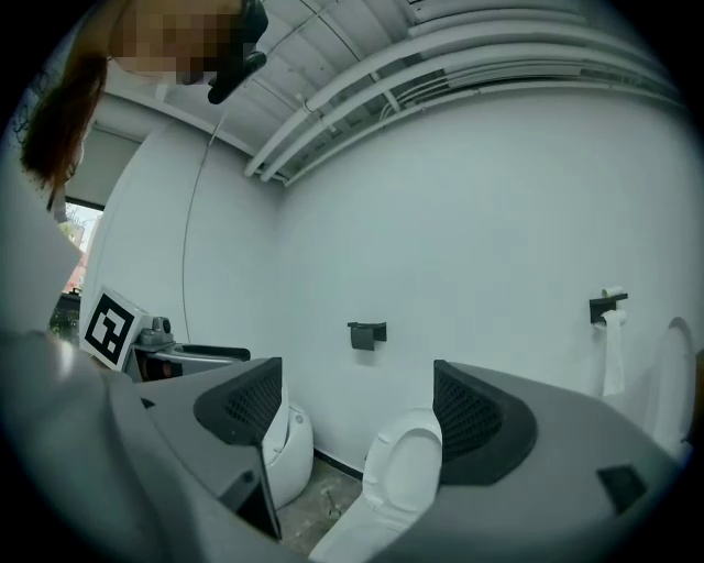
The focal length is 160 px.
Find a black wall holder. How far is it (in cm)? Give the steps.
Location: (363, 334)
Edges: (351, 336), (386, 336)
Span in the image = 386 - 351 = 35 px
Physical span ≈ 18.2 cm
Distance from the camera = focal length · physical span / span in the image = 160 · 18.2 / 35 = 83.2 cm
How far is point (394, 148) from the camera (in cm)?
97.6
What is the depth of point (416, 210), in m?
0.829
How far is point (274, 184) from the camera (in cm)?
168.9
